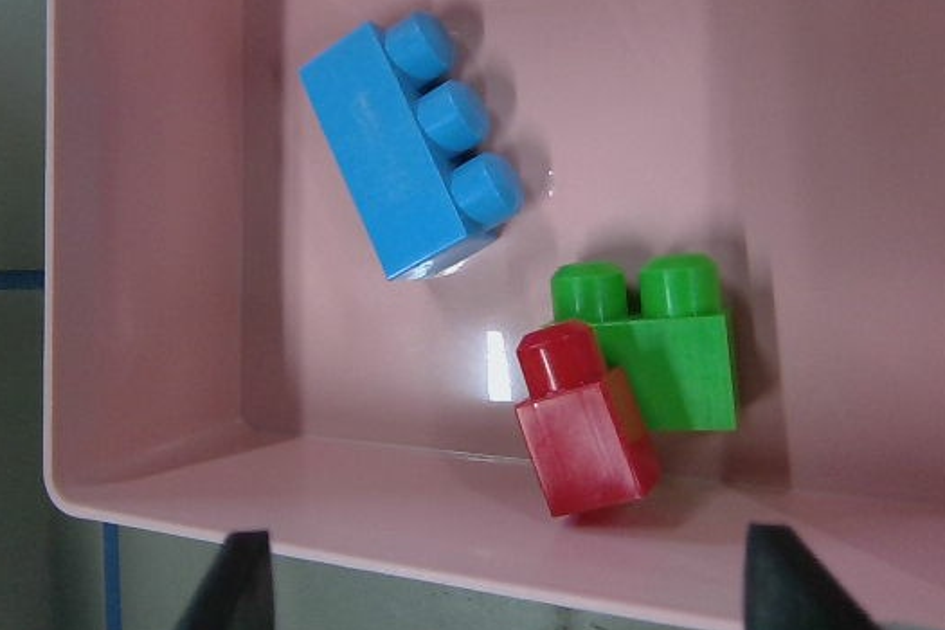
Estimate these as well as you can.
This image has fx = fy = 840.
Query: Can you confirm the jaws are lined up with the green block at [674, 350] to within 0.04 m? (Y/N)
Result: N
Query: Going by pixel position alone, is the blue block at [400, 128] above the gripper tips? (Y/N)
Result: Y
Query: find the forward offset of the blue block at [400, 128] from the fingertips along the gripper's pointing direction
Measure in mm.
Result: 167 mm
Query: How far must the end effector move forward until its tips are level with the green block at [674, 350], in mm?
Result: 120 mm
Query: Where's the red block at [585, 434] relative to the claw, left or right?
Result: Right
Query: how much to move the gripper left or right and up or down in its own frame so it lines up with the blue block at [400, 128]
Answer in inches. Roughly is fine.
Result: 1 in left, then 3 in up
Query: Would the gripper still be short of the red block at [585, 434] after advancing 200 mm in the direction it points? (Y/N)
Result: N
